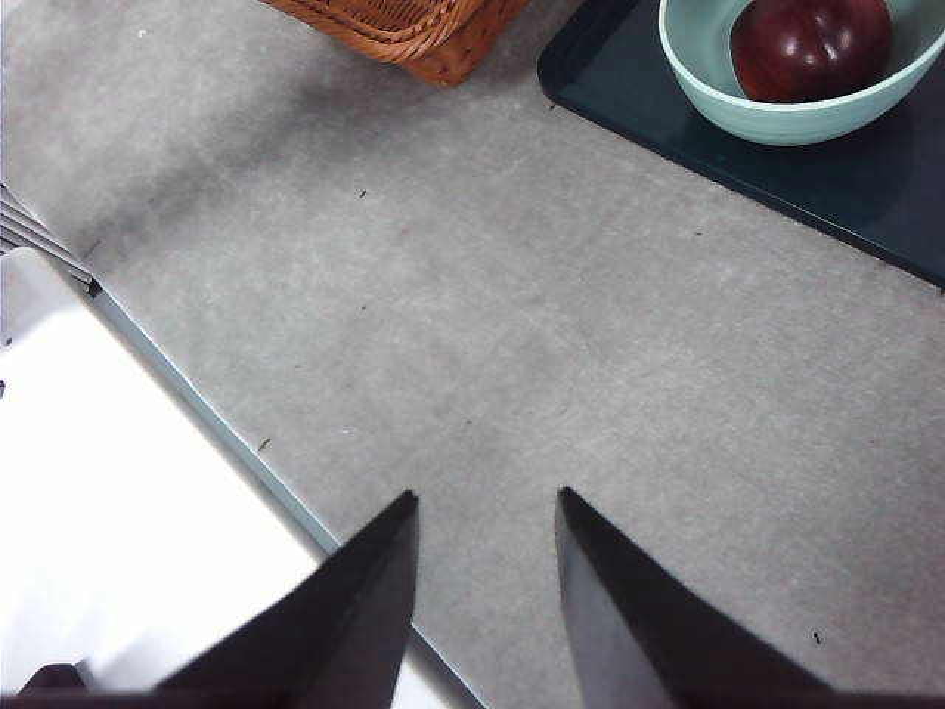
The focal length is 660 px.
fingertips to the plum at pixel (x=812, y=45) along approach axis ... 198 millimetres.
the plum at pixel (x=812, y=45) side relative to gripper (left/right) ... Right.
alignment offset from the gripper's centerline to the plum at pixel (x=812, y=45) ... 135 millimetres right, then 91 millimetres up.
